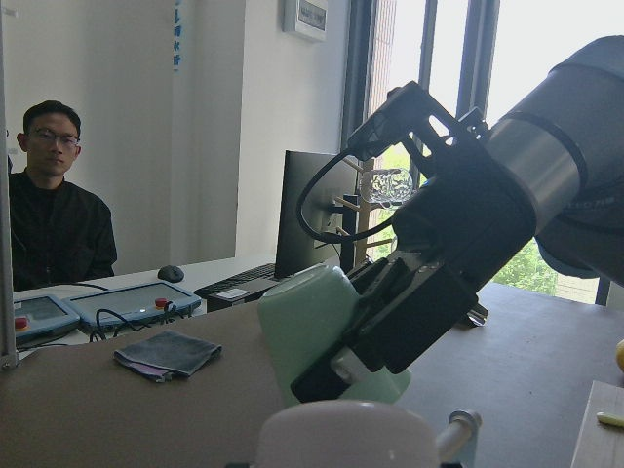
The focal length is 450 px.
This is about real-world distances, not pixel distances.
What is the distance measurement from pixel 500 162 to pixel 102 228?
5.969 feet

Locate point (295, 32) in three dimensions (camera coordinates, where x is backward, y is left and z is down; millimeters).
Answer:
(-2742, 100, -1234)

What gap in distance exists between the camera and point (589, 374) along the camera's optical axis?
2.471 ft

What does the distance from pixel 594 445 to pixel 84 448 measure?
0.599m

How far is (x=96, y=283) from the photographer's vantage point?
1.436 metres

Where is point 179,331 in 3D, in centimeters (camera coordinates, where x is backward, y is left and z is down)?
(-83.1, 24.3, 17.5)

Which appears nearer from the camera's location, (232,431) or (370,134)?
(370,134)

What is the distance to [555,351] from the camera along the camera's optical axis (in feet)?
2.778

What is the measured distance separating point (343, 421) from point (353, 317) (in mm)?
154

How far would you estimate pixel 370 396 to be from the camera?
273mm

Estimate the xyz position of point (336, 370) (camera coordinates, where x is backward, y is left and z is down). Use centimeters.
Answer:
(-26.1, -1.4, 7.7)

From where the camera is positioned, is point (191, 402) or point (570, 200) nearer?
point (570, 200)

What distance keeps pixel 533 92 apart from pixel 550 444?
452 mm

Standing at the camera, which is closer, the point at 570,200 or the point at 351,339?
the point at 351,339

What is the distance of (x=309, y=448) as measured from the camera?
0.120 m

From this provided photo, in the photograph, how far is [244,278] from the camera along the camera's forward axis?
1.521 meters

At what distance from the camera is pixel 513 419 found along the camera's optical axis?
0.605 meters

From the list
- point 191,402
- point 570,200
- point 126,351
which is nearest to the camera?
point 570,200

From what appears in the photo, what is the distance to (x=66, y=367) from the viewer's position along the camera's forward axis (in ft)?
2.209

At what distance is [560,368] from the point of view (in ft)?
2.546

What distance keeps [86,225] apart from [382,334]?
1775mm

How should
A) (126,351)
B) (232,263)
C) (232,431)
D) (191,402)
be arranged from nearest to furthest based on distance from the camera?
(232,431) → (191,402) → (126,351) → (232,263)

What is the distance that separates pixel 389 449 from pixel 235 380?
0.586m
